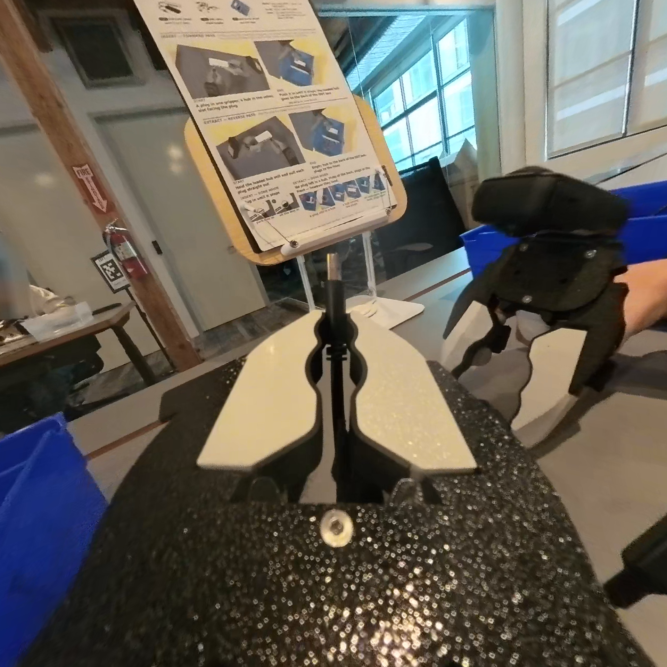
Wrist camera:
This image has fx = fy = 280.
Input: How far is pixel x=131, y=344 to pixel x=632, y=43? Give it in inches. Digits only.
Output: 196.5
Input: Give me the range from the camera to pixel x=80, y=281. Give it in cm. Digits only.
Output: 298.8
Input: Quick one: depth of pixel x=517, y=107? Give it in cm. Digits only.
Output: 338.4
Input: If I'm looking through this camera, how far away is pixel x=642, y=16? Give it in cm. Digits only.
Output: 252.5
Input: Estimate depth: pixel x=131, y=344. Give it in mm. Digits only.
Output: 1695
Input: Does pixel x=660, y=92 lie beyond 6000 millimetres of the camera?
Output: No
